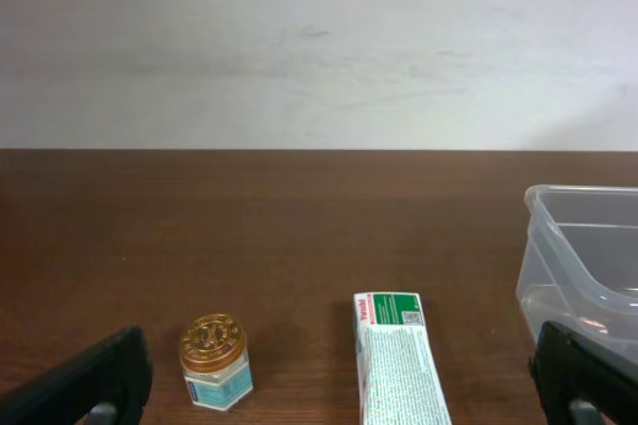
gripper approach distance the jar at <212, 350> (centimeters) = 10.5
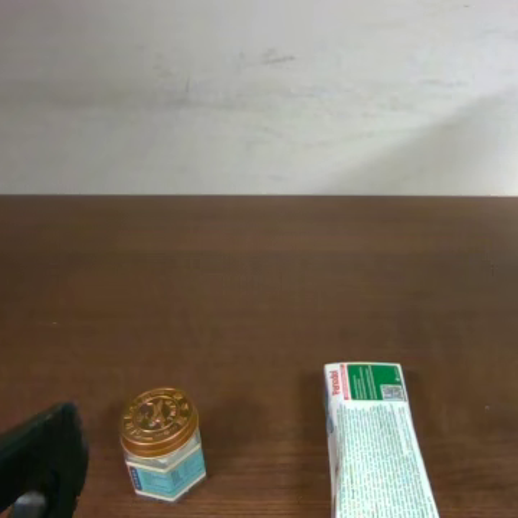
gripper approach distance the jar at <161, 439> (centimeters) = 10.2
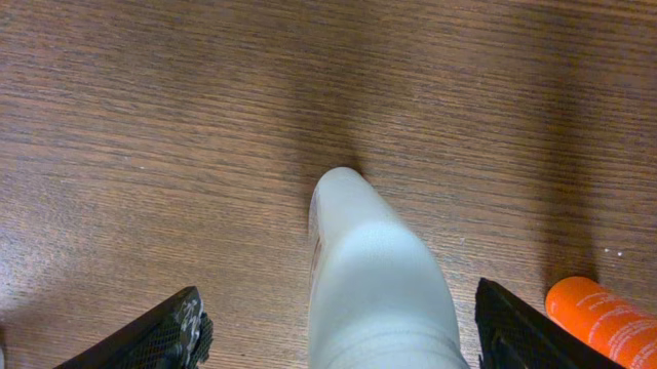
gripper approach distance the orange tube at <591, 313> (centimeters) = 3.5
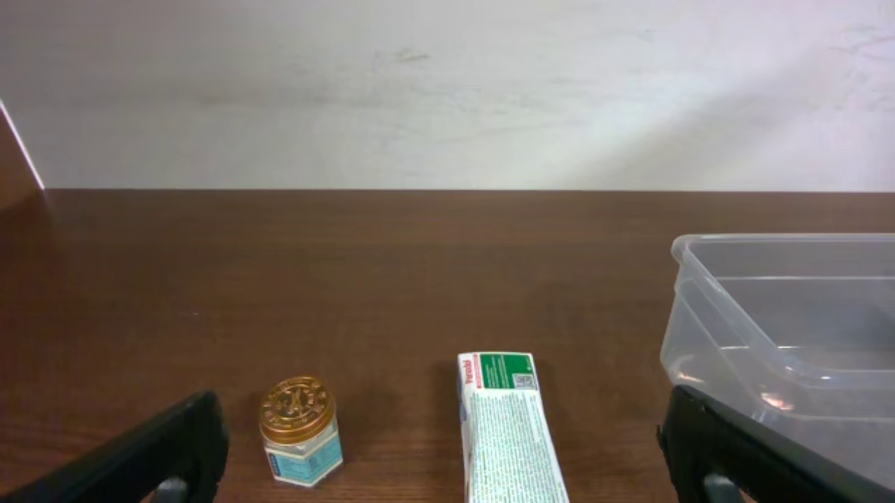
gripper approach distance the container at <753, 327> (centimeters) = 11.7
